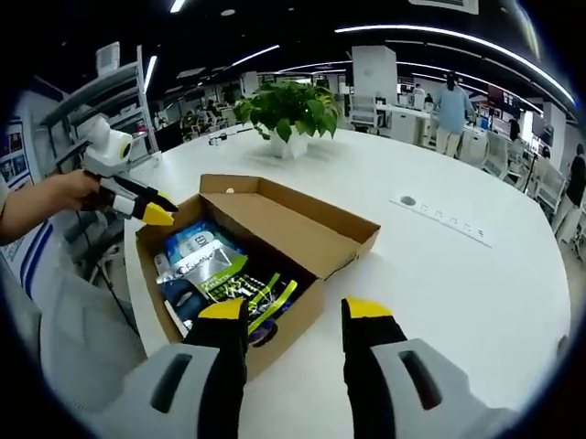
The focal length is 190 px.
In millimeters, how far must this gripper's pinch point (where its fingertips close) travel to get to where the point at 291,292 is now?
69

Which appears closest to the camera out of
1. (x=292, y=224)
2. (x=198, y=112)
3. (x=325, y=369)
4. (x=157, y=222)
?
(x=325, y=369)

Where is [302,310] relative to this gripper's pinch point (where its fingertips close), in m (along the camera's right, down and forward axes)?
(-0.003, 0.035, 0.041)

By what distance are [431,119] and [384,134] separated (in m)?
1.091

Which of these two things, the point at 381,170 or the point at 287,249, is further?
the point at 381,170

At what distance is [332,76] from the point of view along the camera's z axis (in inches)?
194.78

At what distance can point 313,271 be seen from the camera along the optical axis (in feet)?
0.601

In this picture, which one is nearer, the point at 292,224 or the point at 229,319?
the point at 229,319

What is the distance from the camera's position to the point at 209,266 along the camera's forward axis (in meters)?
0.233

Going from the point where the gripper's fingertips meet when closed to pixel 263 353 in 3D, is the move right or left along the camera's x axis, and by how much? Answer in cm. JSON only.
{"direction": "left", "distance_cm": 4.0}

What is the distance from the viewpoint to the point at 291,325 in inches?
6.40

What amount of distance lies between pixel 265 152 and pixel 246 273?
2.194ft

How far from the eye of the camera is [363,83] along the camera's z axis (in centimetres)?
428.1

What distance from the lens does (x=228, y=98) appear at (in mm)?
5391

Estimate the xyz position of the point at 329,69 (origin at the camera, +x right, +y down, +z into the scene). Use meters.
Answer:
(1.140, -4.778, 4.856)

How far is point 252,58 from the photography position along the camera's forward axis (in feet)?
14.773

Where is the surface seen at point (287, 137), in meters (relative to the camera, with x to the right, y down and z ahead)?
(-0.021, -0.236, 0.548)

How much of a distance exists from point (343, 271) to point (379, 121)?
3455 mm

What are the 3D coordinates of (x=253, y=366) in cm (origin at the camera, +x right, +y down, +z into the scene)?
(-3.9, 14.4, 14.0)

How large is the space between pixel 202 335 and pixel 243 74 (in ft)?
23.760

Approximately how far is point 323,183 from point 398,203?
0.206 m

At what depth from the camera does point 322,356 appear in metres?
0.182

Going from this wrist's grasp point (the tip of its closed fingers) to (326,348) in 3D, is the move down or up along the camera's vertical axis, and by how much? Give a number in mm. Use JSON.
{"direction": "down", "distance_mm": 104}

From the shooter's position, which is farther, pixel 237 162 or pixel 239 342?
pixel 237 162

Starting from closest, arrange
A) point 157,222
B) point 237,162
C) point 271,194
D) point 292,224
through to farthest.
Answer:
point 157,222
point 292,224
point 271,194
point 237,162

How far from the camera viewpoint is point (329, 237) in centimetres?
29.5

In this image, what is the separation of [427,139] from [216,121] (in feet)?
17.362
